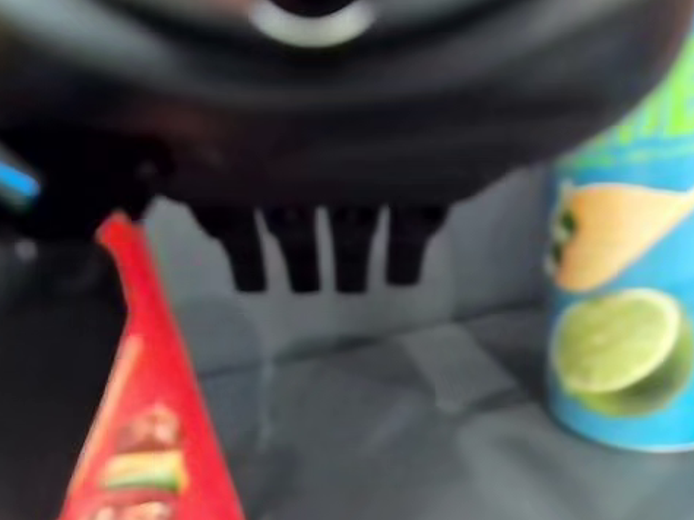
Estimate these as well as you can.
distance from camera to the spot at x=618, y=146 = 0.140 m
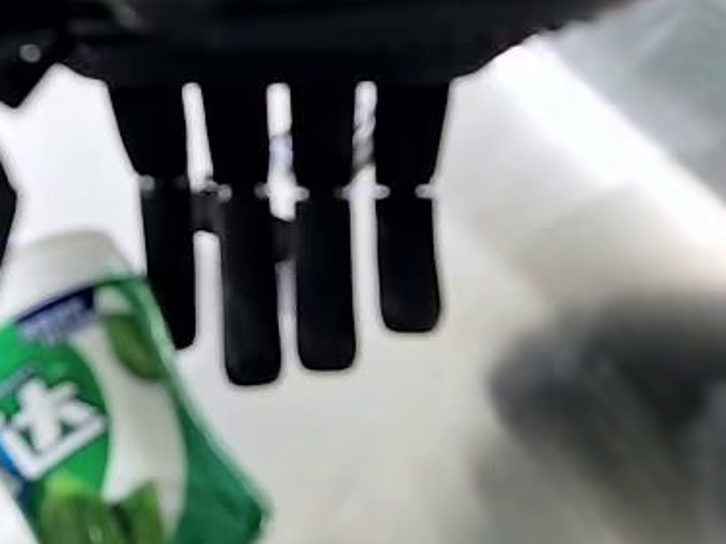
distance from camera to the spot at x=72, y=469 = 0.106 m
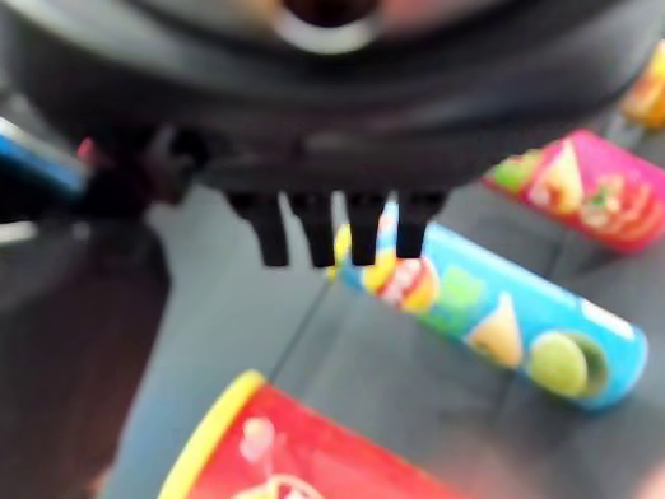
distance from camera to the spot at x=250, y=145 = 0.064 m
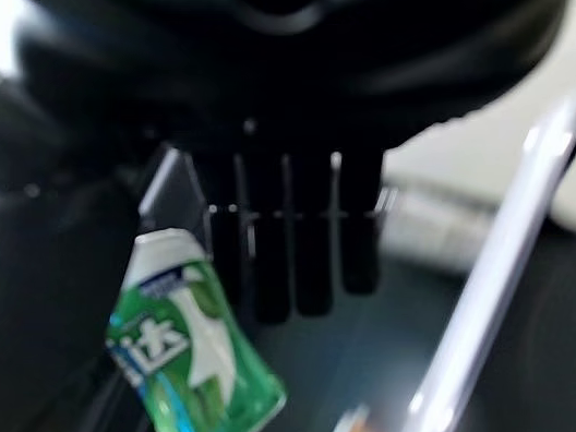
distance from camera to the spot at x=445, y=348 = 0.200 m
